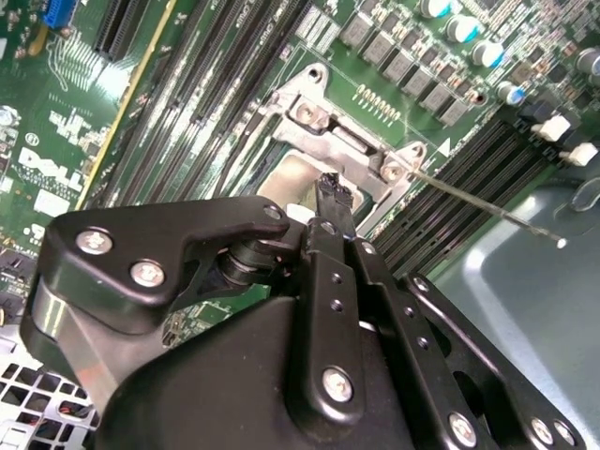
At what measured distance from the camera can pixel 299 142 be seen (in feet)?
0.50

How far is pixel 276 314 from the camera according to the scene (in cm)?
8.2

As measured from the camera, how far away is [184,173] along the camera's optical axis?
163 mm

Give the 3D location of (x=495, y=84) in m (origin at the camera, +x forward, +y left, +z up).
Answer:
(0.150, -0.080, 0.056)

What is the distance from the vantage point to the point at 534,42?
0.14m

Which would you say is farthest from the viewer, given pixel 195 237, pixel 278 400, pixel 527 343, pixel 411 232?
pixel 411 232

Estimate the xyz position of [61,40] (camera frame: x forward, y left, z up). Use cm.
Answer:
(13.4, 8.7, 6.7)

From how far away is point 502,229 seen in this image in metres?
0.19

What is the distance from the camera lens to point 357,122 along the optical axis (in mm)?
156

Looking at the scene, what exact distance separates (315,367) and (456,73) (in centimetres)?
13.2

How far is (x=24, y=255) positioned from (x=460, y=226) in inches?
8.67

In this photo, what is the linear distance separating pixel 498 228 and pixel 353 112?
0.325 ft

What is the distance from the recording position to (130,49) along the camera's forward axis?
0.445 ft

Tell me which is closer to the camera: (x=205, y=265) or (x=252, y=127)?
(x=205, y=265)

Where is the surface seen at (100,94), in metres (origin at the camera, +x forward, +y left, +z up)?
(0.145, 0.078, 0.051)

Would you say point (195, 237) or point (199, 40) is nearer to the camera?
point (195, 237)

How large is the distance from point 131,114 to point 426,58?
4.65 inches

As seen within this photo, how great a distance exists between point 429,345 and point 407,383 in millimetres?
14

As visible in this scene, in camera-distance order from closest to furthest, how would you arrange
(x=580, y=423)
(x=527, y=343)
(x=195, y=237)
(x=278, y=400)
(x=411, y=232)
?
(x=278, y=400), (x=195, y=237), (x=580, y=423), (x=527, y=343), (x=411, y=232)

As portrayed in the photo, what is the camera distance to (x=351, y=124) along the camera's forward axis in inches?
5.96

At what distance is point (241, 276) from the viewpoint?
4.34 inches

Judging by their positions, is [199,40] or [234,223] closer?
[234,223]

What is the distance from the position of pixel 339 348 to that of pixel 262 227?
0.04 m
